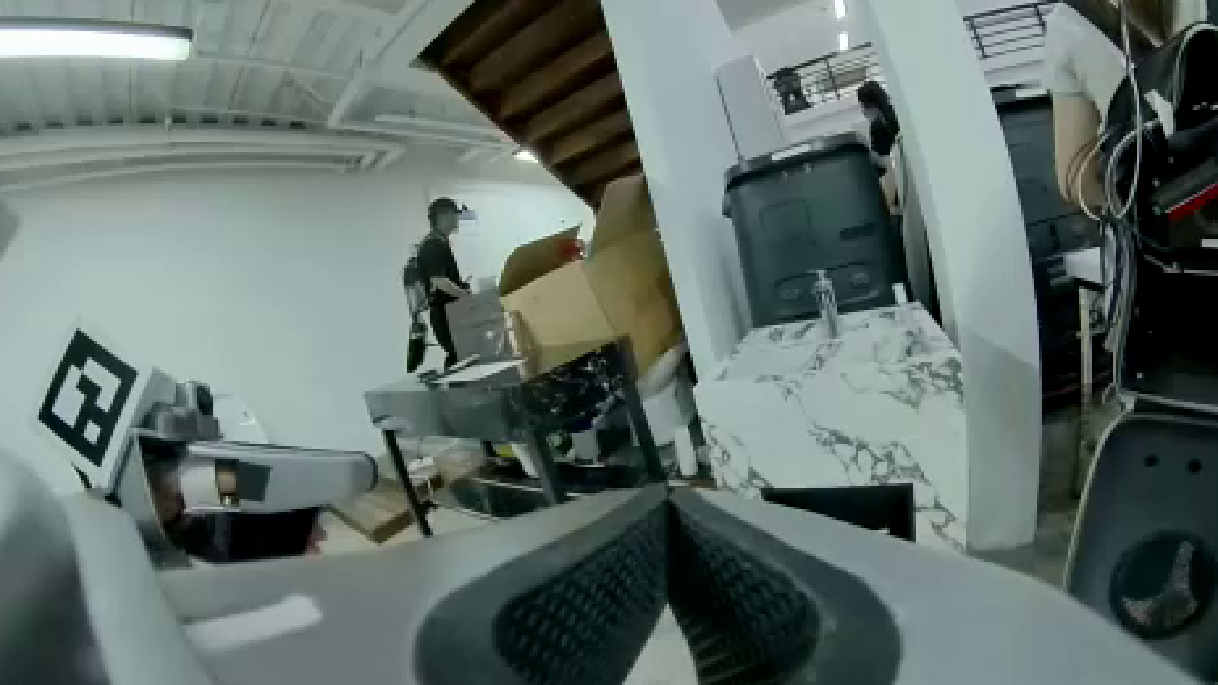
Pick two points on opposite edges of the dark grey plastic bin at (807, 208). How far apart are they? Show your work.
True size ≈ 52.0 cm
Edges: (738, 251), (888, 213)
Apparent size = √((888 - 738)² + (251 - 213)²) = 155 px
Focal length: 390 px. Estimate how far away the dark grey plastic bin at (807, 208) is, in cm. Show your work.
Depth = focal length × true size / apparent size = 390 × 52.0 / 155 = 130.8 cm
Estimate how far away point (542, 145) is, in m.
2.78
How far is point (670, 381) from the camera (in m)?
1.69
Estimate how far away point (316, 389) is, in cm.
230.7
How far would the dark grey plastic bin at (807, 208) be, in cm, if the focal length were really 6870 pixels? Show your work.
Depth = focal length × true size / apparent size = 6870 × 52.0 / 155 = 2304.8 cm
